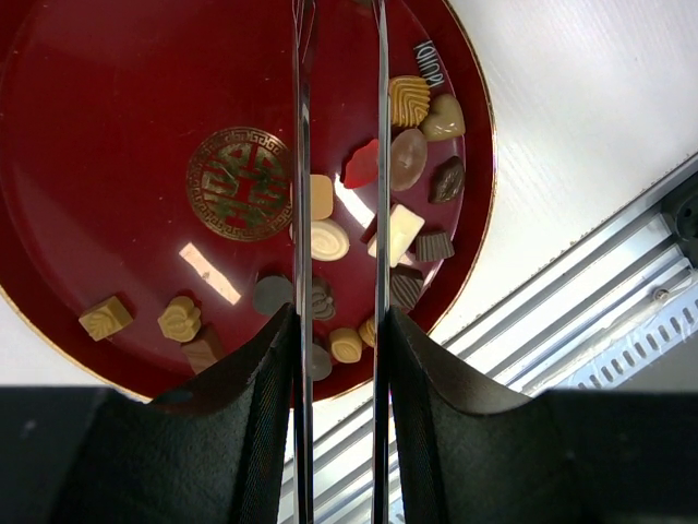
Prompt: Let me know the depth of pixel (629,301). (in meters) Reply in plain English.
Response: Pixel (629,301) lies at roughly 0.327 m from the camera.

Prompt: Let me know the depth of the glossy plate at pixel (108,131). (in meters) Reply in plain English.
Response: The glossy plate at pixel (108,131) lies at roughly 0.246 m from the camera.

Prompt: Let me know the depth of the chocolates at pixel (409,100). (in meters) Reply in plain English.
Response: The chocolates at pixel (409,100) lies at roughly 0.242 m from the camera.

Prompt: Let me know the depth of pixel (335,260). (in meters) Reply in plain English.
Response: Pixel (335,260) lies at roughly 0.284 m from the camera.

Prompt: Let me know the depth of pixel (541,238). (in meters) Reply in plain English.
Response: Pixel (541,238) lies at roughly 0.302 m from the camera.

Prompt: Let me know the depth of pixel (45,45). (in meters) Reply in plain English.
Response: Pixel (45,45) lies at roughly 0.229 m from the camera.

